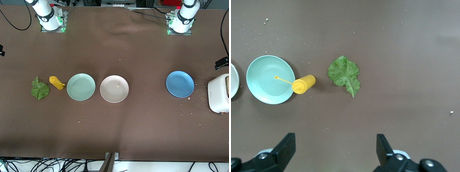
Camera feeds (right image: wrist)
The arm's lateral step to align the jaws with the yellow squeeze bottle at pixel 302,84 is 12.2 centimetres left.
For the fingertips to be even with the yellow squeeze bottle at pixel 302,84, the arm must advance 27.3 centimetres.
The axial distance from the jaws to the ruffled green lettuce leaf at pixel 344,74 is 40.5 centimetres.
